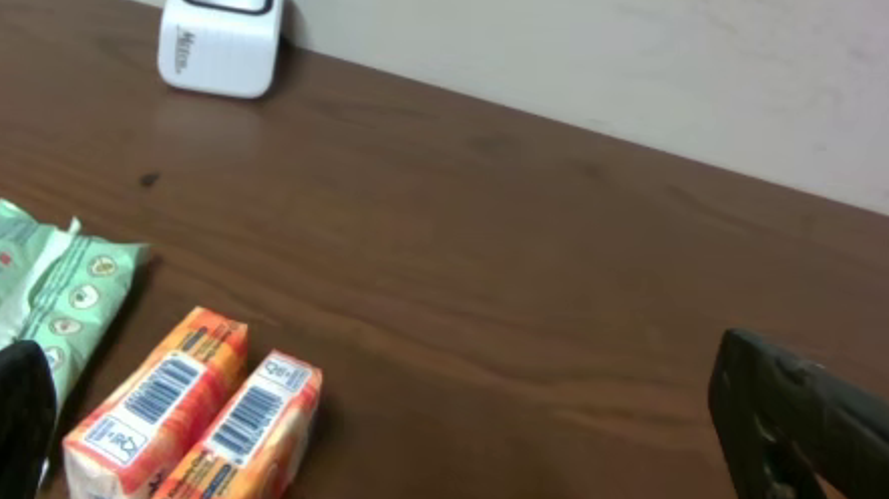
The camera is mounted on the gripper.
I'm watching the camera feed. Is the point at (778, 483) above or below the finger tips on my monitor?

Below

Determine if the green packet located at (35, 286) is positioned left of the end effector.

Yep

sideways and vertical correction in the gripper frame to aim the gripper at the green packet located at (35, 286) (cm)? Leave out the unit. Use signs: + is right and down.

(-14.7, 9.8)

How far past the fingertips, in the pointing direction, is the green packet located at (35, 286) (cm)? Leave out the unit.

16.1

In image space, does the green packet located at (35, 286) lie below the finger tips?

Nope

